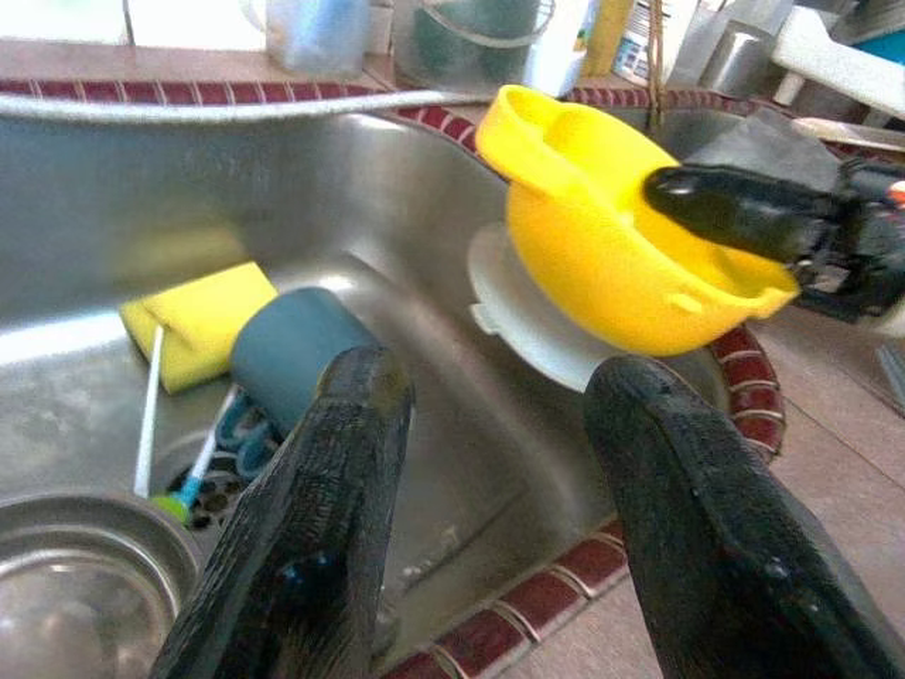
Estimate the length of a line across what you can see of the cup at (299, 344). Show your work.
Real size: about 7.6 cm
Opposite edges: (250, 395), (340, 303)
Apparent size = sqrt((340 - 250)^2 + (395 - 303)^2) = 129 px
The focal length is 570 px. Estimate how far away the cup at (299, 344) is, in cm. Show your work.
Depth = focal length * real size / apparent size = 570 * 7.6 / 129 = 33.6 cm
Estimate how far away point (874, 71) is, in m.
0.595
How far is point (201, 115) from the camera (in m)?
0.317
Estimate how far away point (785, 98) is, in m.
0.684
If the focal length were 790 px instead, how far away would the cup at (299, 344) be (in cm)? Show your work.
Depth = focal length * real size / apparent size = 790 * 7.6 / 129 = 46.5 cm
